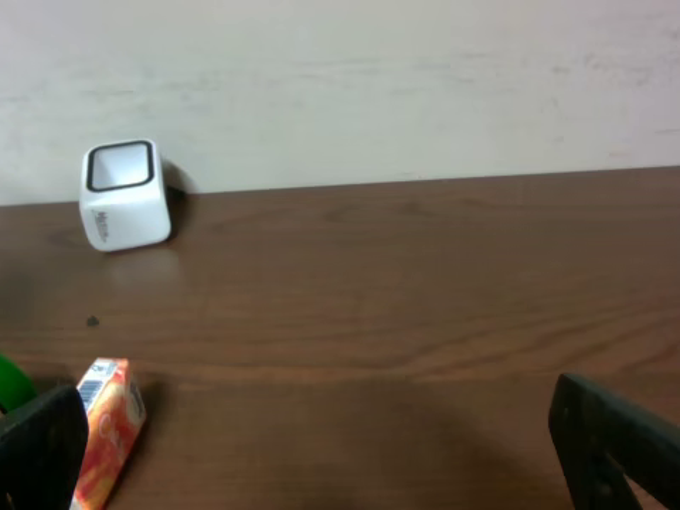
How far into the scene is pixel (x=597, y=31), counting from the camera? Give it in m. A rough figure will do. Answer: 0.51 m or so.
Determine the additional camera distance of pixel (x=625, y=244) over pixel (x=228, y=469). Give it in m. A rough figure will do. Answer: About 0.19 m.
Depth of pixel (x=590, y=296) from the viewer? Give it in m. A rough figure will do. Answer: That's 0.38 m.
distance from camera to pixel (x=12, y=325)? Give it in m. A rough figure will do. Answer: It's about 0.38 m away.
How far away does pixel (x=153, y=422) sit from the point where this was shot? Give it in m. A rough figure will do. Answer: I'd estimate 0.29 m.
